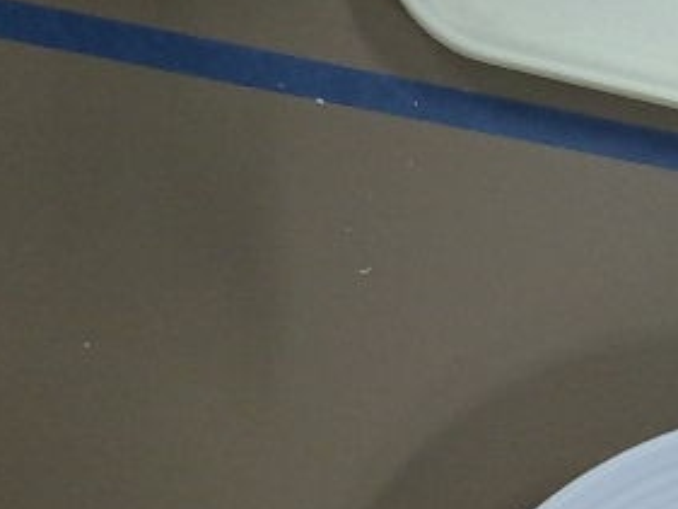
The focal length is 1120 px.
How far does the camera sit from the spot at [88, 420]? The camera is 28.9 cm from the spot at [88, 420].
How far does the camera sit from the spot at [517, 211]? The camera is 30.0 cm from the spot at [517, 211].
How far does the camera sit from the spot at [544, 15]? The camera is 30.1 cm from the spot at [544, 15].
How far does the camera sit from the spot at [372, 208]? The camera is 29.8 cm from the spot at [372, 208].
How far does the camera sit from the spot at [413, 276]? The camera is 29.7 cm from the spot at [413, 276].
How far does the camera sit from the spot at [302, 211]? The camera is 29.6 cm from the spot at [302, 211].
